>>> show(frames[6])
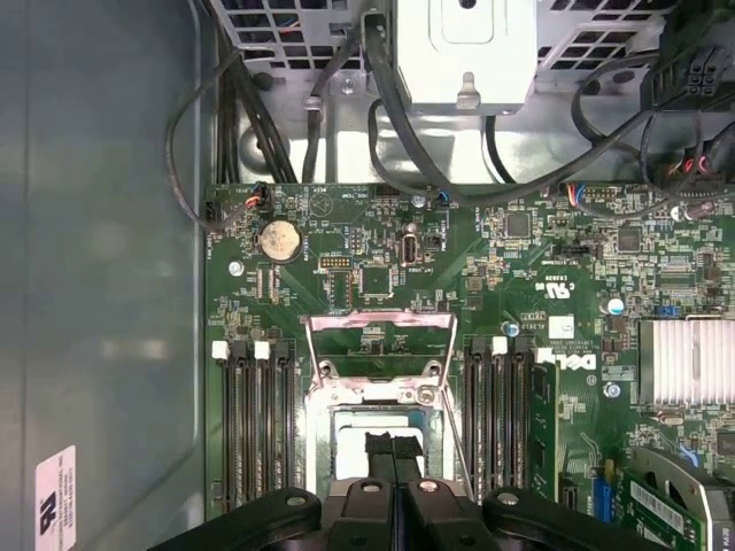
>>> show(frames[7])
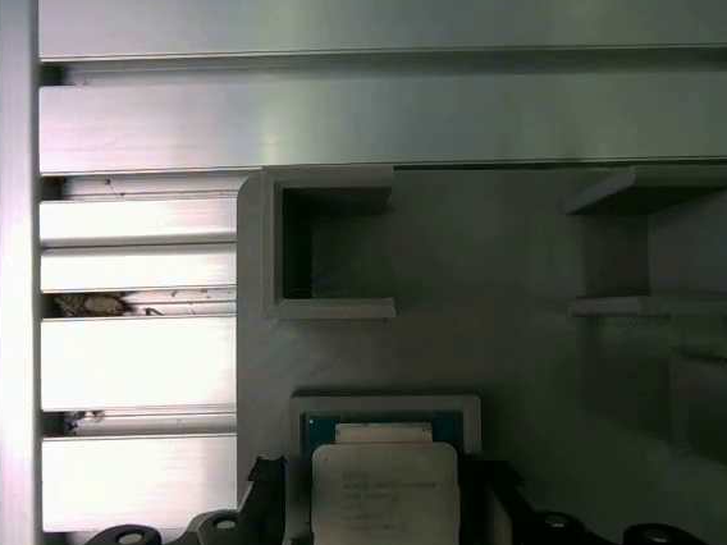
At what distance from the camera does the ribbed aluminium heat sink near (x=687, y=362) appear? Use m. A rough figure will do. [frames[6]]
The ribbed aluminium heat sink near (x=687, y=362) sits about 0.23 m away.
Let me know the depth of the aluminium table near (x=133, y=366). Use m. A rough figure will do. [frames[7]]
0.17 m from the camera.
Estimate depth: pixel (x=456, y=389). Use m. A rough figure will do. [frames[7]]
0.16 m or so.
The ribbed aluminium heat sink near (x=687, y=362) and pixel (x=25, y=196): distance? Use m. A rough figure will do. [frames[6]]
Looks like 0.28 m.
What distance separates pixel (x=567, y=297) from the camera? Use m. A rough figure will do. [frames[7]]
I'd estimate 0.17 m.
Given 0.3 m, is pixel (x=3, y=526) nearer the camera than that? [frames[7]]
yes
